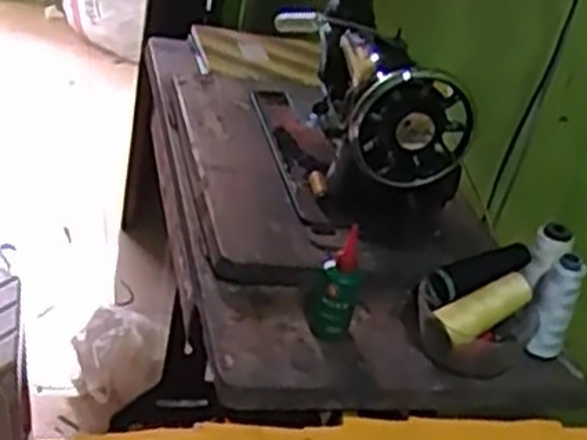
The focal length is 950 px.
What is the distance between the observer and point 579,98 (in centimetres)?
114.4

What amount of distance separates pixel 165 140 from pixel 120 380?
0.640m

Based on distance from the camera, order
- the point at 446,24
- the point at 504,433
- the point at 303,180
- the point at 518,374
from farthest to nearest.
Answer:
the point at 446,24 > the point at 303,180 > the point at 518,374 > the point at 504,433

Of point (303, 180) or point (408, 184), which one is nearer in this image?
point (408, 184)

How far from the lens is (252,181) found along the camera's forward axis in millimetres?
1184

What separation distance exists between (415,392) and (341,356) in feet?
0.260

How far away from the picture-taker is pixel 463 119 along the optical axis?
3.446 ft

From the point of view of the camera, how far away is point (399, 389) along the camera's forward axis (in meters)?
0.920

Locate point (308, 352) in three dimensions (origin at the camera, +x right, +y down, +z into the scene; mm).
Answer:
(15, 134, 964)

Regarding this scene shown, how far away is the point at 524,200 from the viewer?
4.013 feet

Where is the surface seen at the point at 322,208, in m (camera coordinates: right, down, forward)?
(0.035, -0.013, 1.159)

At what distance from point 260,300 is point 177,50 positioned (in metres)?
0.631

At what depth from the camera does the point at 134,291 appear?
2.466 m

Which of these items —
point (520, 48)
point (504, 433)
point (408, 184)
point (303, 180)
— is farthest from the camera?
point (520, 48)

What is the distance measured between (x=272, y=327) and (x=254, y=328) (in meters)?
0.019

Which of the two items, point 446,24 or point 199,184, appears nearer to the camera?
point 199,184

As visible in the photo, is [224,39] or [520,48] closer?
[520,48]

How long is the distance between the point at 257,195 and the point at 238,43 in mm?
554

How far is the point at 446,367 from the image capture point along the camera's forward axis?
94.6 centimetres

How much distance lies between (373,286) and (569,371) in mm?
228

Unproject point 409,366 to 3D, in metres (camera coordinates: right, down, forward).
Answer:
(0.114, 0.144, 0.936)

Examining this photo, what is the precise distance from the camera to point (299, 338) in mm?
974

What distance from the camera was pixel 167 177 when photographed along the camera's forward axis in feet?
4.468
